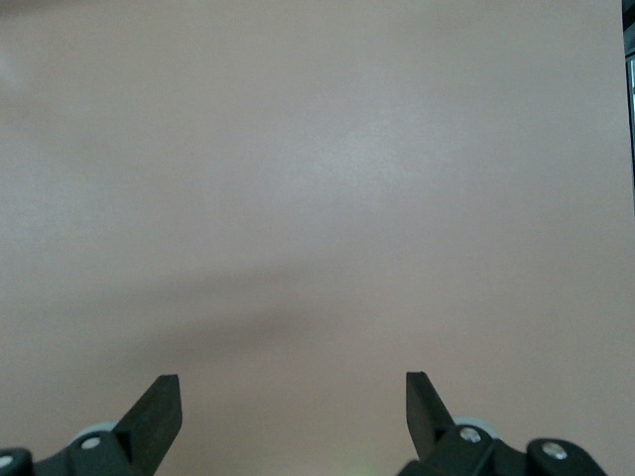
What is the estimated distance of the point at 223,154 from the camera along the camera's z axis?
653 mm

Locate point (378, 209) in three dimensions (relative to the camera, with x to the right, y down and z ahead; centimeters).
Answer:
(10.2, -5.2, 67.1)

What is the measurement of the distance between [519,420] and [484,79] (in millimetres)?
626

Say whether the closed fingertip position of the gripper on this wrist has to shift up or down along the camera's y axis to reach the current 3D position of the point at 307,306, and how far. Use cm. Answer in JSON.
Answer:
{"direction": "down", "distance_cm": 5.9}

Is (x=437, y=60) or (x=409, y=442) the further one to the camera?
(x=409, y=442)

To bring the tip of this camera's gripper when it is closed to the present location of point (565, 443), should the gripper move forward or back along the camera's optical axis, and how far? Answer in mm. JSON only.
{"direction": "back", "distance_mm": 66}

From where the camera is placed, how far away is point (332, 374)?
693mm

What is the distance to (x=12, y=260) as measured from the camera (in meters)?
0.654

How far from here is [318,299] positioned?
0.681 m

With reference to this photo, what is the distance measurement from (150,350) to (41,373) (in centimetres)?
19.6

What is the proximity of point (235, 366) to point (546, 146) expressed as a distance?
0.675 metres

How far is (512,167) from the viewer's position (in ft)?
2.207

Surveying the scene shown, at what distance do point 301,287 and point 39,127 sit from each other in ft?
1.698

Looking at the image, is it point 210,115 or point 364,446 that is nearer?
point 210,115

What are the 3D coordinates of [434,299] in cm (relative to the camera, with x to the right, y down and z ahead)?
(20.5, 10.8, 68.8)

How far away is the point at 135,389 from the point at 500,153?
0.770m

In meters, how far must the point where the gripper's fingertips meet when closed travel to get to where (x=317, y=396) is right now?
0.577

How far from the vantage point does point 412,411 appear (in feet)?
0.499

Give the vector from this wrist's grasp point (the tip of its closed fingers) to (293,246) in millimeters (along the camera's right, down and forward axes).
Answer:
(-36, -48, 507)

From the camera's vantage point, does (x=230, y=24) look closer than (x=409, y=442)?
Yes

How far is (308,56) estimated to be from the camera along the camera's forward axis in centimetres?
64.4

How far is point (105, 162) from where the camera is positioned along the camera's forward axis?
2.123 ft

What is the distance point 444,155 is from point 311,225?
0.859 feet

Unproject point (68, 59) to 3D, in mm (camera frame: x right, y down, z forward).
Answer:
(-417, -300, 631)

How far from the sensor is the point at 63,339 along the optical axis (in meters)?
0.668
